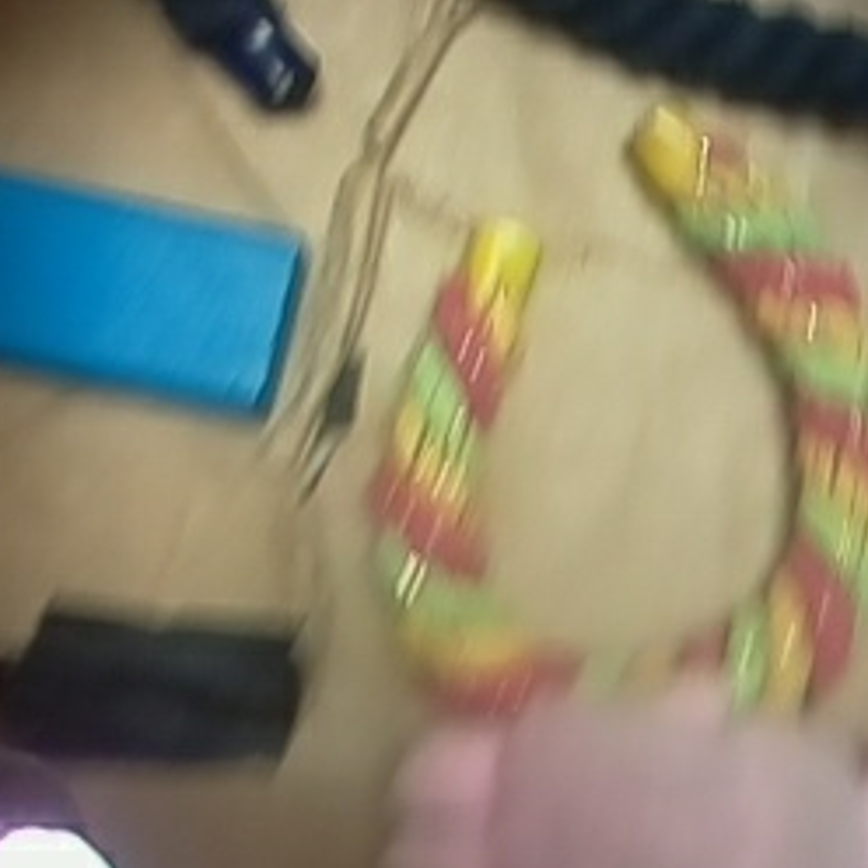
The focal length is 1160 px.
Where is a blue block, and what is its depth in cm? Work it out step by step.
Pixel: (99, 288)
Edge pixels: (84, 383), (122, 197)
Size in the image = √((122 - 84)² + (383 - 197)²) = 190 px
True size ≈ 3.2 cm
Depth = focal length × true size / size in the image = 1160 × 3.2 / 190 = 19.5 cm
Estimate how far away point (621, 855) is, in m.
0.183
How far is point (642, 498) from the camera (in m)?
0.216
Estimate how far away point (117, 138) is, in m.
0.211
